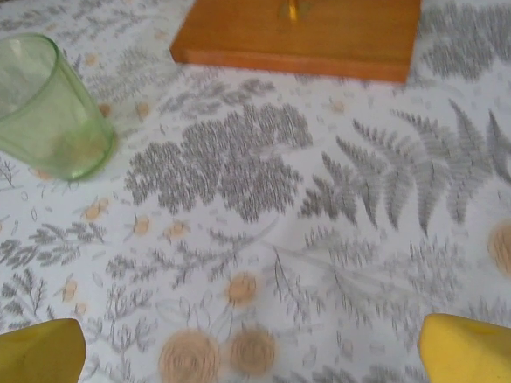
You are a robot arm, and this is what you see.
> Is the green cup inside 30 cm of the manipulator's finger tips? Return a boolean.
true
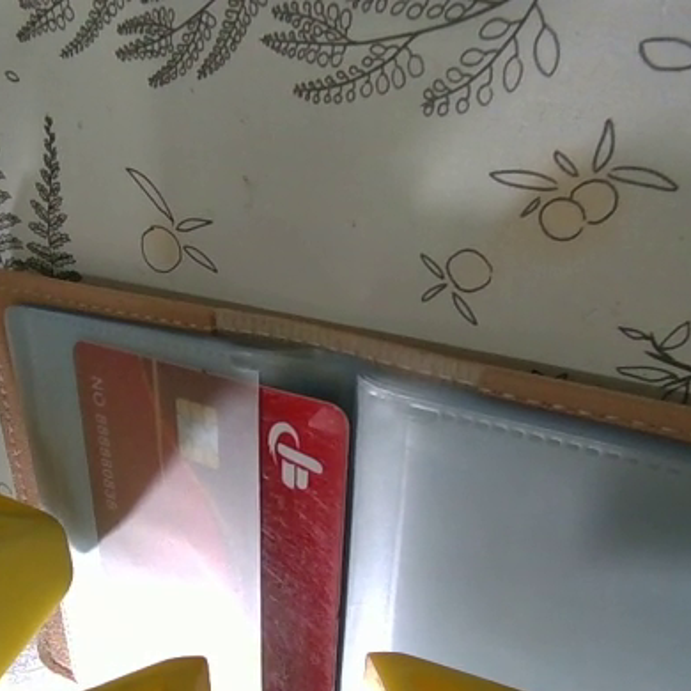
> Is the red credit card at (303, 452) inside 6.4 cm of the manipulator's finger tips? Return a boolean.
true
